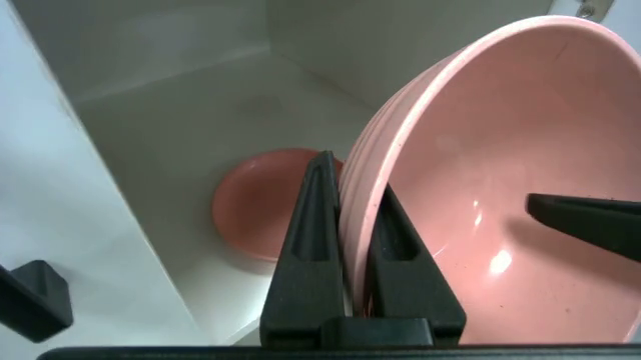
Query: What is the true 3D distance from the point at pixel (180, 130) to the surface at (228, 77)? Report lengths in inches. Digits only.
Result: 7.7
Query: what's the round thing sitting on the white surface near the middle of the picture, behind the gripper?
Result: it's a pink dish that looks like a bowl or plate.
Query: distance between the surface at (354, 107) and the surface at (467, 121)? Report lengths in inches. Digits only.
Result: 17.4
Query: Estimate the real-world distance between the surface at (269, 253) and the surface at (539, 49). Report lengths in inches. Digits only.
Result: 11.1
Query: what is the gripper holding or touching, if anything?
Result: the rim of some stacked pink bowls
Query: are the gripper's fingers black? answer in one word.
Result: yes
